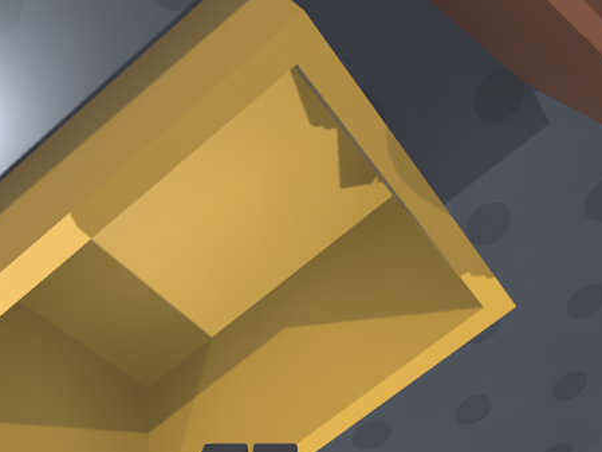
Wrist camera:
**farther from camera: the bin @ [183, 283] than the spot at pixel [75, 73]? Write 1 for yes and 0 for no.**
1

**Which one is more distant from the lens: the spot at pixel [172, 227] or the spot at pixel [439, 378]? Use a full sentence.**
Depth comparison of the spot at pixel [172, 227] and the spot at pixel [439, 378]: the farther is the spot at pixel [439, 378].

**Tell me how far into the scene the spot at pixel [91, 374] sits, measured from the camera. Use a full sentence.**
Seen from the camera, the spot at pixel [91, 374] lies at a depth of 0.19 m.

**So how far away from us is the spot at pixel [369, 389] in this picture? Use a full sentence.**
The photo places the spot at pixel [369, 389] at a depth of 0.15 m.

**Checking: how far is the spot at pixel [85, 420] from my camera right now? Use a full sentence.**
The distance between the lens and the spot at pixel [85, 420] is 0.17 m.

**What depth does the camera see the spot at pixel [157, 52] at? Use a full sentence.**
Seen from the camera, the spot at pixel [157, 52] lies at a depth of 0.15 m.

